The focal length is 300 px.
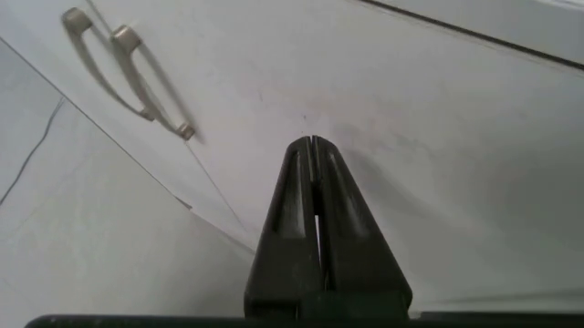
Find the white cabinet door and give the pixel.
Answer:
(411,119)

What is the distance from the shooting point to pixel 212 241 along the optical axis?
88.1 cm

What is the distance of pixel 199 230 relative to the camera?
894mm
